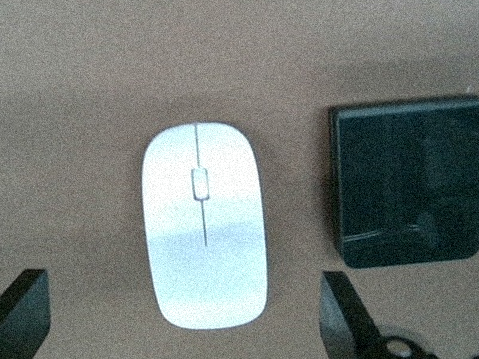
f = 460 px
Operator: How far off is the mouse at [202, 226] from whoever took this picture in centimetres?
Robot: 22.0
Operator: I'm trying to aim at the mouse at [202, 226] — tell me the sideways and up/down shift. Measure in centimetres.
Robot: 0.5 right, 0.8 up
